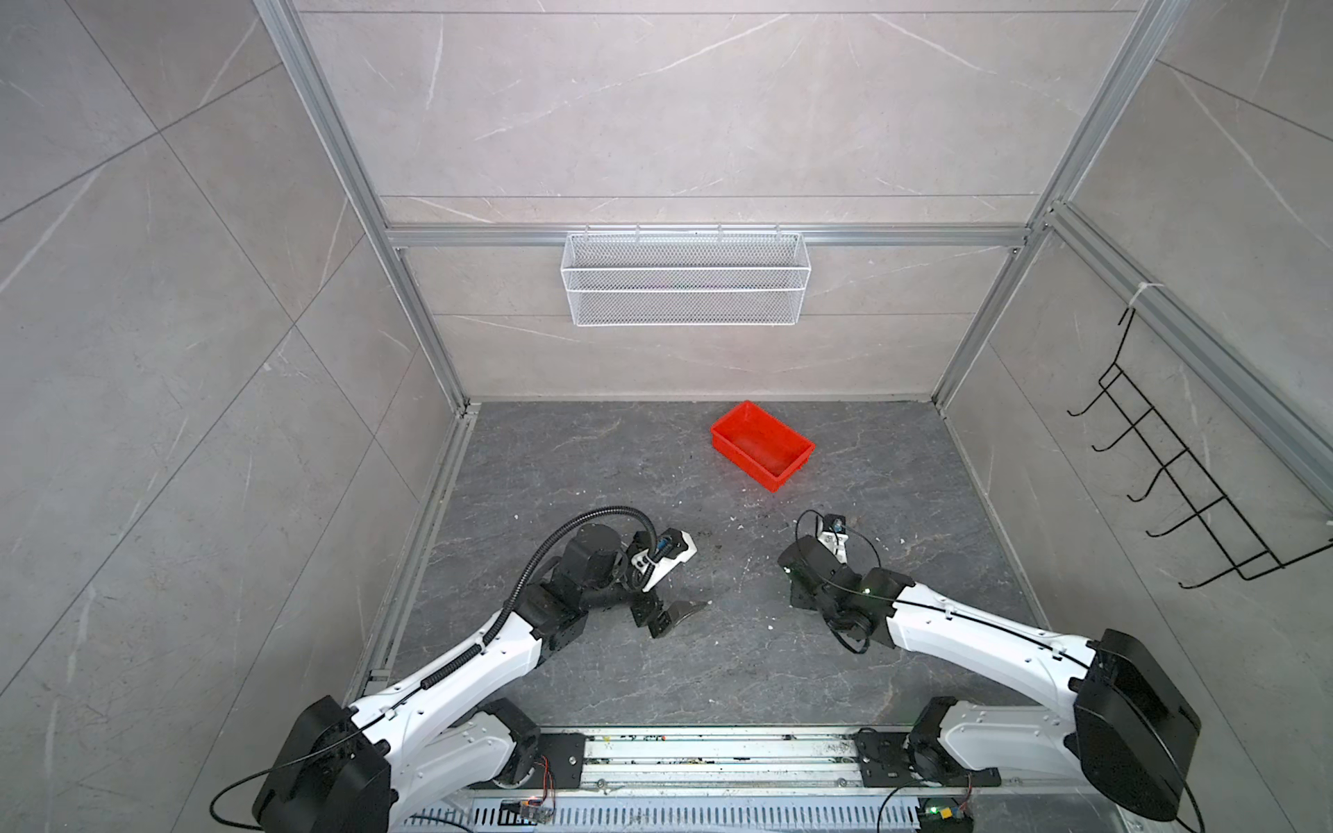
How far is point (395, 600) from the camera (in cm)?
96.3
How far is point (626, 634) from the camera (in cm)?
87.3
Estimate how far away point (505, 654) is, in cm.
52.8
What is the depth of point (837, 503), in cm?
105.2
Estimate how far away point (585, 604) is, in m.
0.620
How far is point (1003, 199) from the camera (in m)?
0.913
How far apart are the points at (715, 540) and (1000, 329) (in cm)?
75.5
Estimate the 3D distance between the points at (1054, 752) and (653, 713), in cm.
52.1
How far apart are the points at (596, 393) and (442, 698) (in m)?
0.878
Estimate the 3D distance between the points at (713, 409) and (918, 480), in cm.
48.0
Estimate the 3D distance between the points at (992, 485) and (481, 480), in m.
1.114
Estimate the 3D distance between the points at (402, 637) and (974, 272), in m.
1.286
